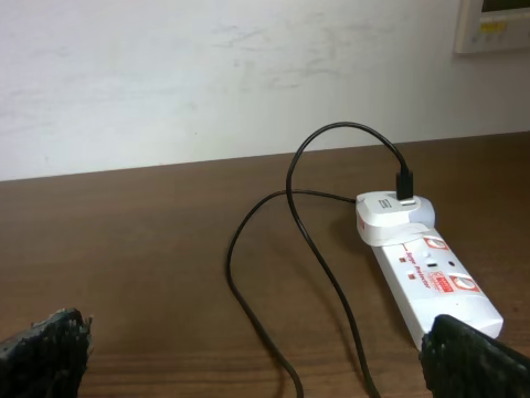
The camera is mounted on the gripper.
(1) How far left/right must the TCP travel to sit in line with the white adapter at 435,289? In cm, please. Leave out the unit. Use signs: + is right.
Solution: 14
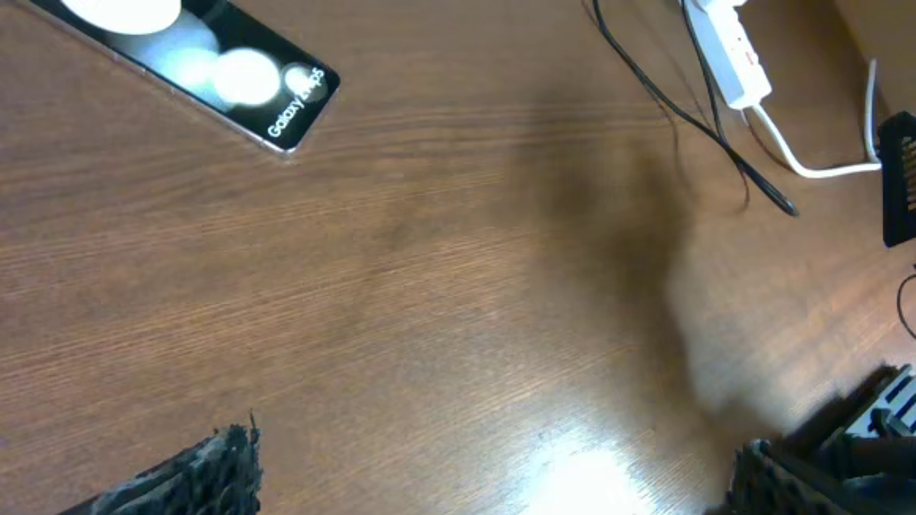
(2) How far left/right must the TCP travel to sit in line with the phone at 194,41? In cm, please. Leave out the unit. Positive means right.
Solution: -18
